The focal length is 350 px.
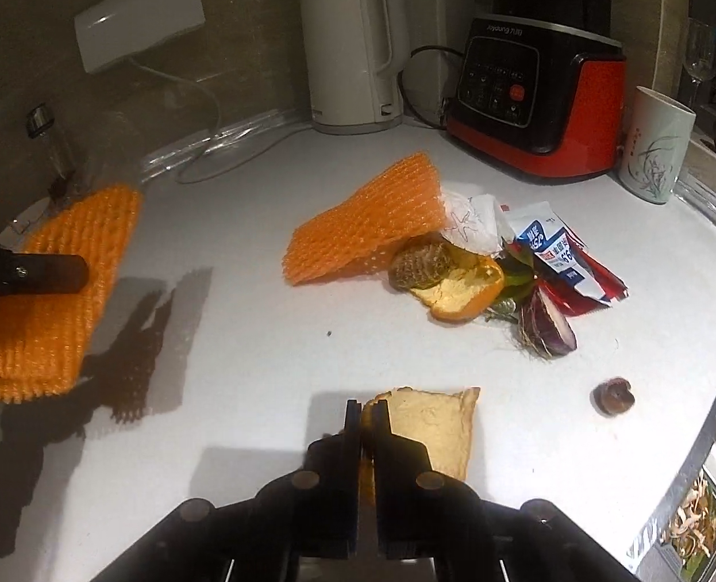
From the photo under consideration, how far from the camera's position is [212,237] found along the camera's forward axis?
1.115 feet

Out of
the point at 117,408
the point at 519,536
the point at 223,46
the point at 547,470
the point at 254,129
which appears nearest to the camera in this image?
the point at 519,536

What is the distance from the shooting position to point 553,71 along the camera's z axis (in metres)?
0.272

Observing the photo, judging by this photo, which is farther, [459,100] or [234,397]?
[459,100]

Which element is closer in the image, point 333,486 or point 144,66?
point 333,486

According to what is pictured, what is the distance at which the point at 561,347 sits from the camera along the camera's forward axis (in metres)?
0.188

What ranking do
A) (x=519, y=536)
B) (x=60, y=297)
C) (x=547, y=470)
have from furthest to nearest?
(x=547, y=470)
(x=60, y=297)
(x=519, y=536)

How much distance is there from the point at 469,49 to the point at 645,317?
1.189ft

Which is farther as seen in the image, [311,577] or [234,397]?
[234,397]

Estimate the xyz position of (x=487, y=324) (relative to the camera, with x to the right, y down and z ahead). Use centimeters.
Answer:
(8.7, 2.1, 22.7)

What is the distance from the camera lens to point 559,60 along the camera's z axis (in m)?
0.262

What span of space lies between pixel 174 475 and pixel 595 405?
0.261 metres

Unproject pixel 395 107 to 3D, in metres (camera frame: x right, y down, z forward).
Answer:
(0.054, -0.275, 0.479)

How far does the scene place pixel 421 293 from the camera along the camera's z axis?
246 millimetres

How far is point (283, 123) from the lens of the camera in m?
0.565

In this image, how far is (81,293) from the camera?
133 mm

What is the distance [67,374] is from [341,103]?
18.94 inches

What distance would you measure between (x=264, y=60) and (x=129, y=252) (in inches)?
14.82

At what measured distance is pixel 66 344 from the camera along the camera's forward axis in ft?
0.379

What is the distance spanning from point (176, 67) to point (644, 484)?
2.267 ft

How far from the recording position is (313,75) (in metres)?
0.465

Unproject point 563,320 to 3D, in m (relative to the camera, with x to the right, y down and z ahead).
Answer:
(0.131, 0.016, 0.199)

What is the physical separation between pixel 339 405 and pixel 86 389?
8.47 inches
